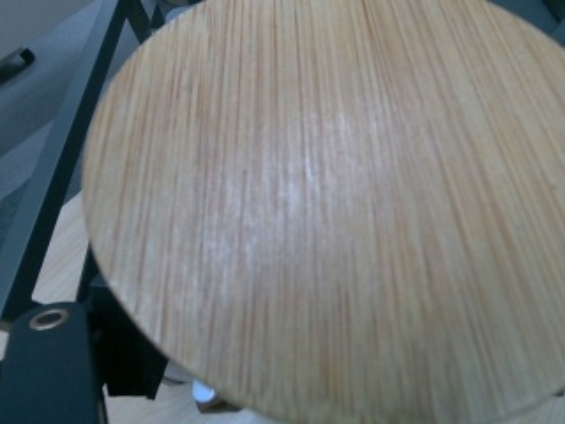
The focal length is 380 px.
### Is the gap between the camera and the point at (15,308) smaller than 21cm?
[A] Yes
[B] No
[A] Yes

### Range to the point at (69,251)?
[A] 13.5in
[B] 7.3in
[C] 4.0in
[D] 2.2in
[A] 13.5in

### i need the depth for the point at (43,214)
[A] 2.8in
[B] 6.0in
[B] 6.0in

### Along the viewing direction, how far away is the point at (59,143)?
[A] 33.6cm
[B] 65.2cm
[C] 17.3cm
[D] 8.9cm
[C] 17.3cm

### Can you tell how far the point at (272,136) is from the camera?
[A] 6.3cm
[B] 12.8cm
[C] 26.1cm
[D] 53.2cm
[A] 6.3cm

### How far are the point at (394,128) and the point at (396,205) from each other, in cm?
1.4cm

